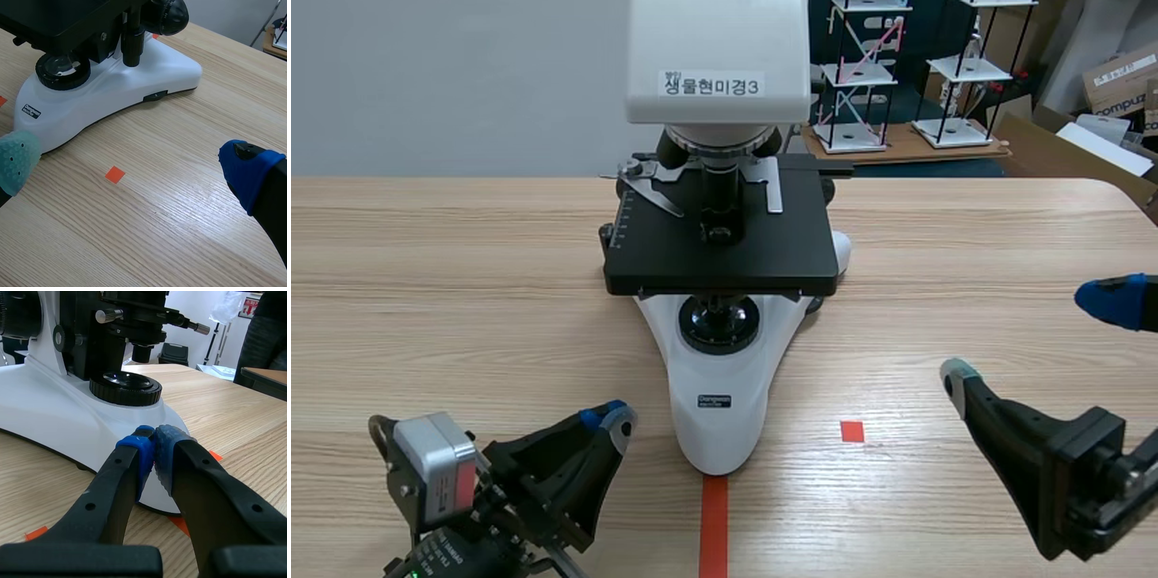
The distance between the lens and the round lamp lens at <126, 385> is 192 mm.
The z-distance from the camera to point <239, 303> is 2027 mm.
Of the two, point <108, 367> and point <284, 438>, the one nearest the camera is point <108, 367>.
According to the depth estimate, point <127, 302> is 166 mm from the camera.
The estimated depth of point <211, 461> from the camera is 107 mm.
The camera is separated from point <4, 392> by 223 mm.
